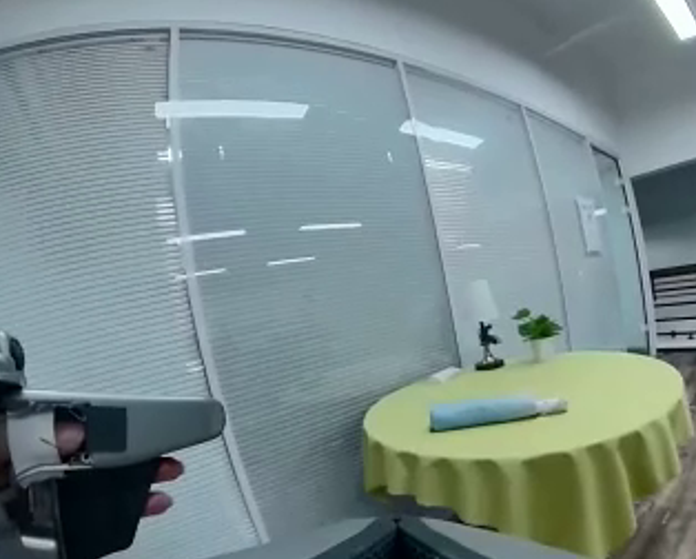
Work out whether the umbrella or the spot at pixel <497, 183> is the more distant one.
spot at pixel <497, 183>

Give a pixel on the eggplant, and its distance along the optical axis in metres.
No eggplant in view.

